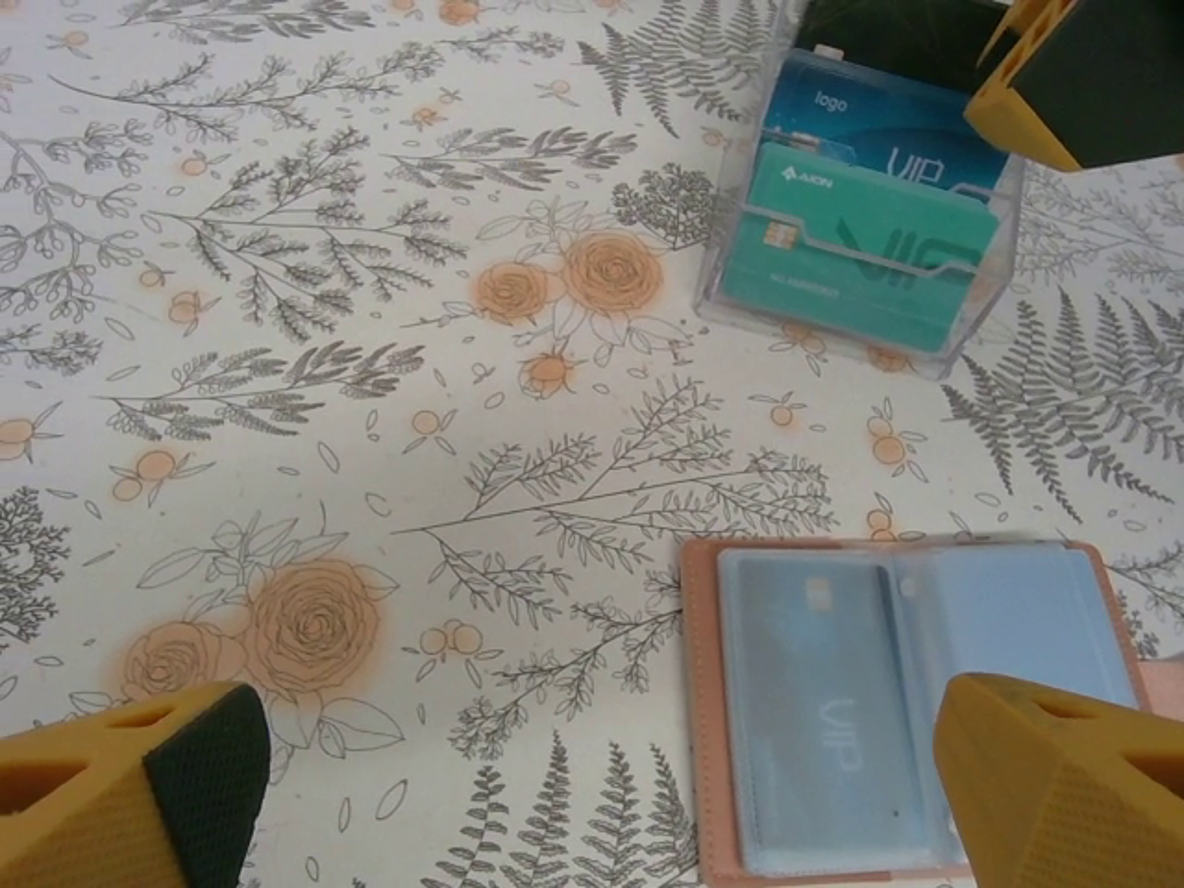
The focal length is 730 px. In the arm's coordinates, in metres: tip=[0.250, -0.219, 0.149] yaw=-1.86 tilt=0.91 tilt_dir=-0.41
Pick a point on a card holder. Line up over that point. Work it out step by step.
Card holder: at (916, 713)
Spot straight below the gripper: (535, 763)
Error right in the image ~ 0.122 m
Error up in the image ~ 0.014 m
Image right, in the arm's axes = (cos(yaw), sin(yaw)) = (cos(-1.86), sin(-1.86)) = (-0.285, -0.958)
Image up, in the arm's axes = (-sin(yaw), cos(yaw)) = (0.958, -0.285)
Move = error right * image right + error up * image up = 0.122 * (-0.285, -0.958) + 0.014 * (0.958, -0.285) = (-0.021, -0.121) m
Target = tip + move = (0.250, -0.219) + (-0.021, -0.121) = (0.229, -0.340) m
Length of the move = sqrt((-0.021)**2 + (-0.121)**2) = 0.123 m
Lined up to begin with (within 0.02 m)? 0.123 >= 0.02, so no
